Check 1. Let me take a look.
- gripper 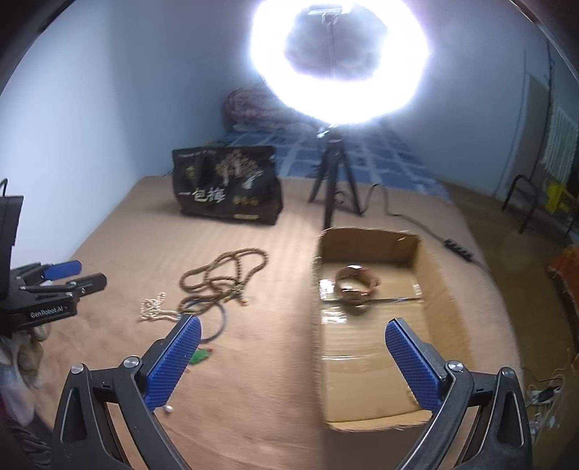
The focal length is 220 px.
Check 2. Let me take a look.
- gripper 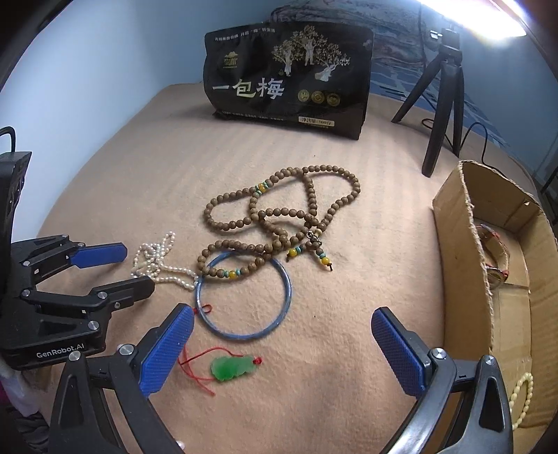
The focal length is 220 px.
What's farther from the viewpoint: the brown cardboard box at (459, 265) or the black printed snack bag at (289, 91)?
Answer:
The black printed snack bag.
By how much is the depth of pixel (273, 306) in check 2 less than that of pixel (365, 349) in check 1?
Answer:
9.9 cm.
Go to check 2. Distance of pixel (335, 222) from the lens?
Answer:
Around 17.9 cm.
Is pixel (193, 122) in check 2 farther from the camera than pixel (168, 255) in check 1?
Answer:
No.
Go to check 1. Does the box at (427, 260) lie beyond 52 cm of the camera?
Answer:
No.
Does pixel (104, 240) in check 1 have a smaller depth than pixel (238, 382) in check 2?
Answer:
No.
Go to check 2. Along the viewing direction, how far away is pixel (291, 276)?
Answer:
Around 15.7 cm.
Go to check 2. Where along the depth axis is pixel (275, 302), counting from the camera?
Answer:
Around 14.7 cm.
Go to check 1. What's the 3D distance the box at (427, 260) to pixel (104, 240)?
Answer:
Around 68.2 cm.
